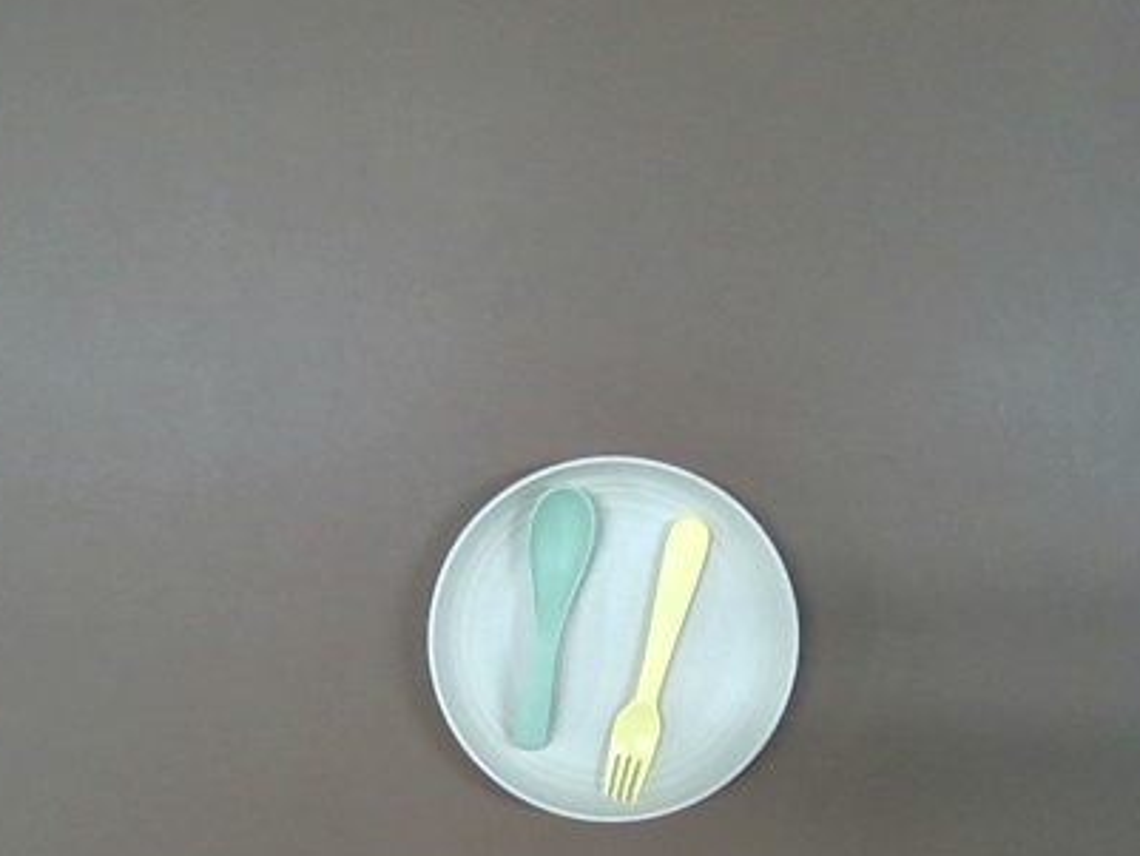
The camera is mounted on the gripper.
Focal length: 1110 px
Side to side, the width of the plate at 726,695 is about 0.199 m.
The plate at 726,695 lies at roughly 0.612 m from the camera.
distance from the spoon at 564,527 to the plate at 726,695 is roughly 0.130 m
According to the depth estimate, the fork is 0.601 m from the camera.
